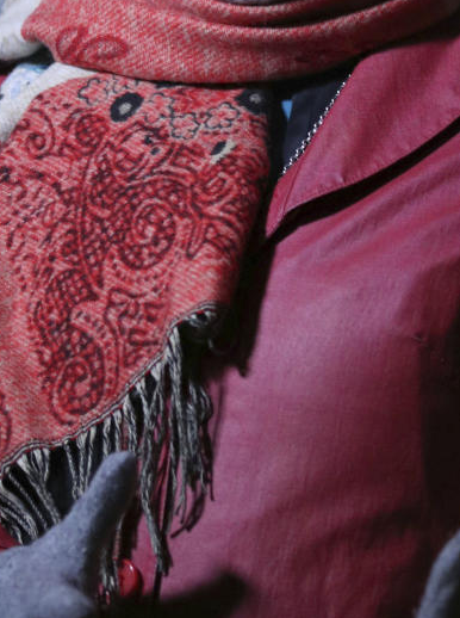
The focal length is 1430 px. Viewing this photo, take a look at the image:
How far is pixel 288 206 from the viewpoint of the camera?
1.34m

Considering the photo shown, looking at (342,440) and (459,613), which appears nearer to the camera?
(459,613)

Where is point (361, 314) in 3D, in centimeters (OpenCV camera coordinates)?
(12, 0, 127)

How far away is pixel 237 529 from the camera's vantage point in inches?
51.6

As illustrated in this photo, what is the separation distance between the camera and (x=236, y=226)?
1321 mm

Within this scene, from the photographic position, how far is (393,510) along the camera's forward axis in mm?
1269

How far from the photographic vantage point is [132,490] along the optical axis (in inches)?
47.6

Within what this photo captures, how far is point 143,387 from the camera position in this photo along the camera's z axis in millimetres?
1322

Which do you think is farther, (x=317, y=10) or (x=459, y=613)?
(x=317, y=10)

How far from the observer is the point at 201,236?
4.34ft

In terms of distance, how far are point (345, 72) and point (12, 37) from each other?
1.40 ft

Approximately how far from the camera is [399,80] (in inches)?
53.6

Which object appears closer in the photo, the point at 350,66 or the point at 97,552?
the point at 97,552

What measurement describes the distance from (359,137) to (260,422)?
280 mm

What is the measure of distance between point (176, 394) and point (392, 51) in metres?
0.39

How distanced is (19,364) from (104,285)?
0.12m

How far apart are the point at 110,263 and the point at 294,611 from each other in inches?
14.5

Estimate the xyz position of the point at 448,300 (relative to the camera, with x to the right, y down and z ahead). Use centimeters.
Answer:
(19, -1, 126)

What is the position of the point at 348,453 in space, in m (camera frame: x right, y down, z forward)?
(0.10, 0.13, 1.27)

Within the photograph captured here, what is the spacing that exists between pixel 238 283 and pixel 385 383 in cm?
17

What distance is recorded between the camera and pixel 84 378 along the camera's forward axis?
1.37 metres
